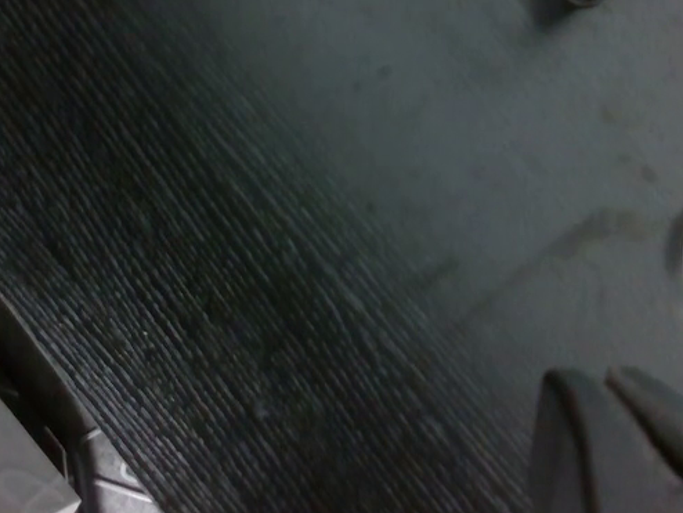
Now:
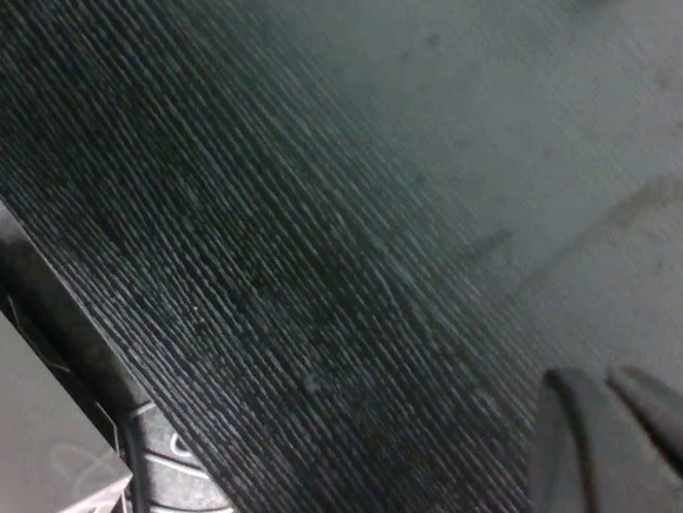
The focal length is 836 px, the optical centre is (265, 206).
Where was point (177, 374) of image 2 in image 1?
[125, 400]
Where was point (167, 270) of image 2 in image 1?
[117, 294]
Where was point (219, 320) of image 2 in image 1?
[168, 345]
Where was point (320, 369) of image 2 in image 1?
[269, 396]
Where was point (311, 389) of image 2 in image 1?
[261, 415]
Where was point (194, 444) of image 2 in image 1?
[141, 472]
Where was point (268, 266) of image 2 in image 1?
[220, 291]
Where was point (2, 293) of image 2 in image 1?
out of view
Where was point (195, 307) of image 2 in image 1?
[145, 332]
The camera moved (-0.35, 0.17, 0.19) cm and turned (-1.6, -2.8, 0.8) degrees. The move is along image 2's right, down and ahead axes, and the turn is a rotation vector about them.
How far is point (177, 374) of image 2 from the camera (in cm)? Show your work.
In image 1: (125, 400)
Lens distortion: small
Corrected for the turn = (125, 400) rotated by (1.6, 2.8, -0.8) degrees = (170, 376)
Disparity in x = 170 − 177 = -7 px, too small to triangulate
Estimated depth ≈ 41.7 cm
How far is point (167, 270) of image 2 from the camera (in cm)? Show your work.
In image 1: (117, 294)
Lens distortion: small
Corrected for the turn = (117, 294) rotated by (1.6, 2.8, -0.8) degrees = (160, 272)
Disparity in x = 160 − 167 = -7 px, too small to triangulate
Estimated depth ≈ 42.4 cm
